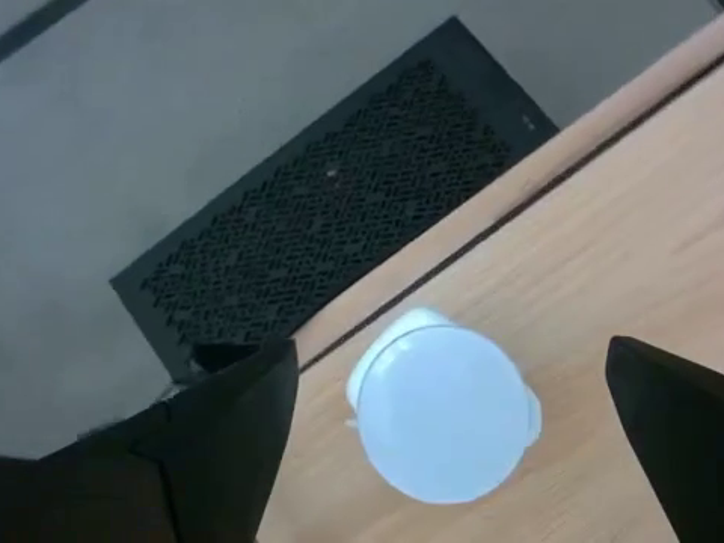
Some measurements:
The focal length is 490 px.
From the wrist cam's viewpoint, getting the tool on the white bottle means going down.
